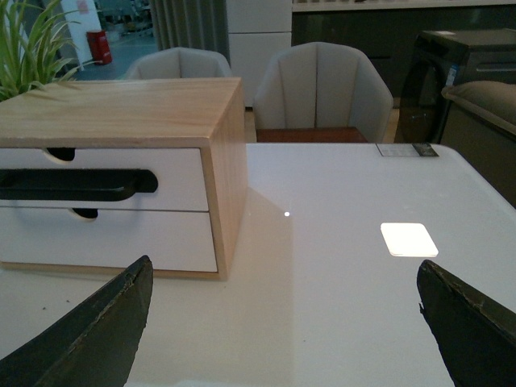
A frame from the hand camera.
Point to any drawer, then give the depth in centimeters. Answer: column 174, row 189, 37 centimeters
